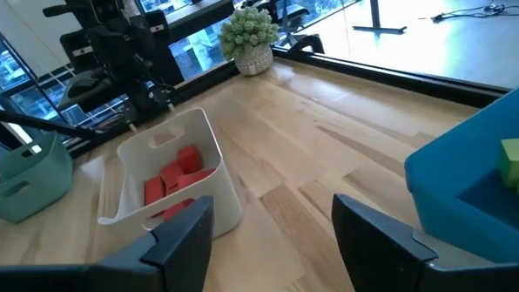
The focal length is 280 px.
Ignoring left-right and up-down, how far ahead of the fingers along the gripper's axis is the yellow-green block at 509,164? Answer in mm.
113 millimetres.
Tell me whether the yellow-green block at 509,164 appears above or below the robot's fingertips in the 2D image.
Above.
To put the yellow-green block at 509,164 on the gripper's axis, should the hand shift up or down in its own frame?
Down.
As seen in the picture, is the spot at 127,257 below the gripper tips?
Yes.
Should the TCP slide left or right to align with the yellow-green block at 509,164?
Right.
